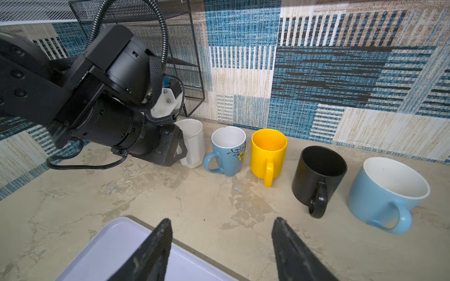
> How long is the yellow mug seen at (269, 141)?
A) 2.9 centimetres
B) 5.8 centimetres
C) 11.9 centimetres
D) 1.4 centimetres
C) 11.9 centimetres
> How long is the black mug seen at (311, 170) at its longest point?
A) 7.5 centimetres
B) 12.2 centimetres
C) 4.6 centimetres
B) 12.2 centimetres
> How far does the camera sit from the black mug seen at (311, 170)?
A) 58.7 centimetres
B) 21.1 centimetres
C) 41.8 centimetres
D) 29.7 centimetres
D) 29.7 centimetres
